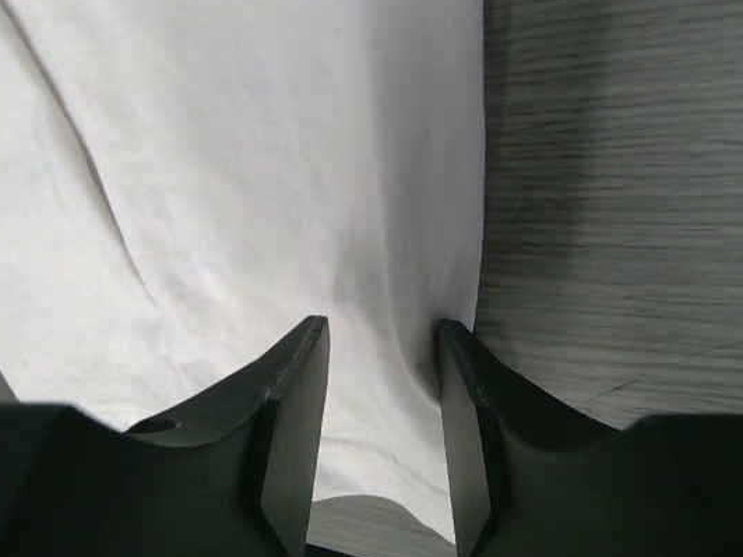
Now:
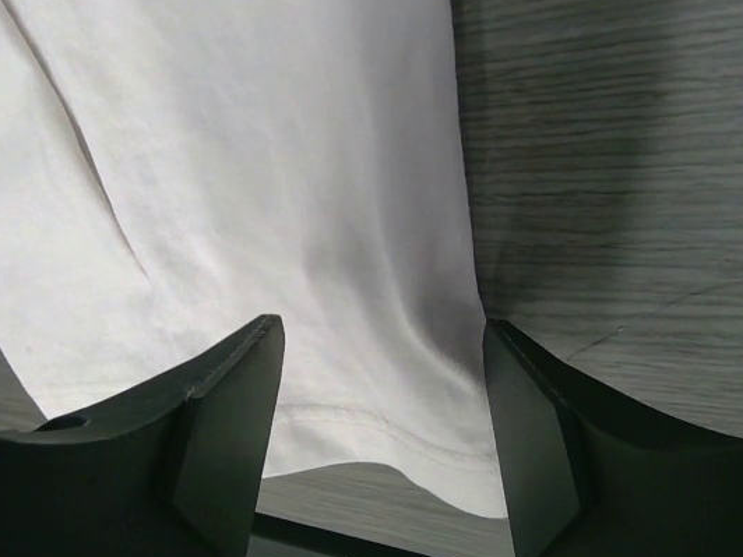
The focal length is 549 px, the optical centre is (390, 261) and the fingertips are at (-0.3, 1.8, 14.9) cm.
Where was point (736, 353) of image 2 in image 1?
out of view
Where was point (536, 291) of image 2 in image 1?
[557, 337]
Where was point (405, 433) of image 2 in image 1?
[414, 476]
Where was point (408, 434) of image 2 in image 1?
[417, 477]
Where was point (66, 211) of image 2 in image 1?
[73, 235]
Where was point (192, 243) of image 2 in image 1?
[204, 278]
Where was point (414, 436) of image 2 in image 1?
[422, 480]
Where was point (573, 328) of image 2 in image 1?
[593, 373]
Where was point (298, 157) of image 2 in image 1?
[319, 203]
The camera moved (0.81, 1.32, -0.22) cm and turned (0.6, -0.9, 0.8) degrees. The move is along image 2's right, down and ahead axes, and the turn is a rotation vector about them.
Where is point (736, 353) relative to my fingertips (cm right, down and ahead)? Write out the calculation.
Same point in image 1: out of view, so can't triangulate
Depth ≈ 13.6 cm
Right of the camera = (x - centre x) * depth / focal length = (736 - 390) * 13.6 / 549 = 8.6 cm
Down from the camera = (y - centre y) * depth / focal length = (353 - 261) * 13.6 / 549 = 2.3 cm
Offset = (right, down, depth) - fingertips = (8.6, 2.3, 13.6) - (-0.3, 1.8, 14.9) = (8.9, 0.5, -1.3) cm
Between the fingers? no
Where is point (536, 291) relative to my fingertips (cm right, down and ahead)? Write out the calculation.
Same point in image 1: (557, 337)
Lens distortion: small
Without the rotation = (557, 337) rotated by (-0.6, 0.9, -0.8) degrees = (568, 341)
Disparity in y = 341 - 291 = 50 px
Pixels from centre = 341 - 261 = 80 px
Depth = (focal length * move down - pixels from centre * move ahead) / disparity = (549 * 1.32 - 80 * (-0.22)) / 50 = (724.68 - (-17.6)) / 50 = 742.28 / 50 = 14.8 cm
Right of the camera = (x - centre x) * depth / focal length = (536 - 390) * 14.8 / 549 = 3.9 cm
Down from the camera = (y - centre y) * depth / focal length = (291 - 261) * 14.8 / 549 = 0.8 cm
Offset = (right, down, depth) - fingertips = (3.9, 0.8, 14.8) - (-0.3, 1.8, 14.9) = (4.2, -1.0, -0.1) cm
Between the fingers? maybe
